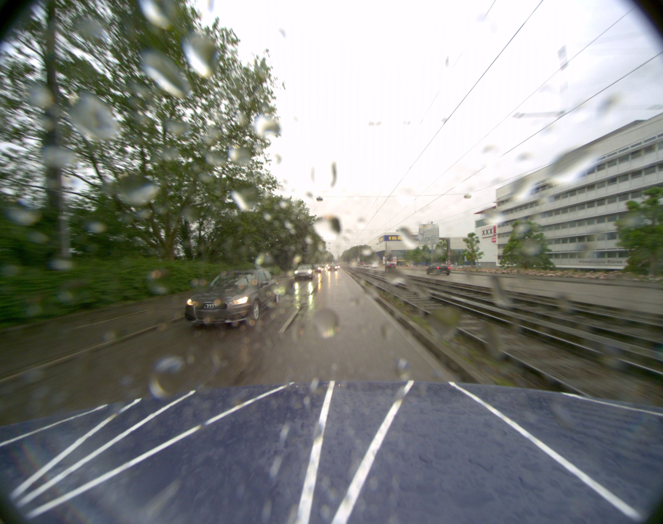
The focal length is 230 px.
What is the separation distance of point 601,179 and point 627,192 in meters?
5.35

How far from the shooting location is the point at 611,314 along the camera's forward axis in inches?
273

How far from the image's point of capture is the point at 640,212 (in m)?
17.4

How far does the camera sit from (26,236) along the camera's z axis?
22.2 feet

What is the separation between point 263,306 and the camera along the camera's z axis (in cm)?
681

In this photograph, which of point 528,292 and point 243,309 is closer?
point 243,309

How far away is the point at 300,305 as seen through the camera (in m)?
9.28

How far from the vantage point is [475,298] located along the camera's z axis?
11095 mm

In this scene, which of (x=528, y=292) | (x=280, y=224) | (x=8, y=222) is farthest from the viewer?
(x=280, y=224)

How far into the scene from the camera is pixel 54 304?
6.56 m

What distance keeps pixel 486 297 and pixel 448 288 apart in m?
4.00

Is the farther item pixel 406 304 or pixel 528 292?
pixel 528 292

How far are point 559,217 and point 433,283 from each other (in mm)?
59670

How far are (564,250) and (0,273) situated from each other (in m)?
75.5

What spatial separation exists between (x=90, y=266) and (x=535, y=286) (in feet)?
76.2

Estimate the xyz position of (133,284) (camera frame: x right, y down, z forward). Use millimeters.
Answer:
(-8088, 793, 9457)

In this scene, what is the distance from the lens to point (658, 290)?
42.5ft

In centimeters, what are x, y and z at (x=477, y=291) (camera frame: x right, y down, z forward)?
(810, 151, 1307)

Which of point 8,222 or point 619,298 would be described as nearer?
point 8,222

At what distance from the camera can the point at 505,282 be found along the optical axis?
17.7m

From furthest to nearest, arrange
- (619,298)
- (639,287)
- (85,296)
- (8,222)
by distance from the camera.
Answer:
(639,287), (619,298), (85,296), (8,222)

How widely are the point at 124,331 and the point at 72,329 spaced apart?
1604mm

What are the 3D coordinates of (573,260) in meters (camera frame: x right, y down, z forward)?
(52.73, -0.89, 50.91)
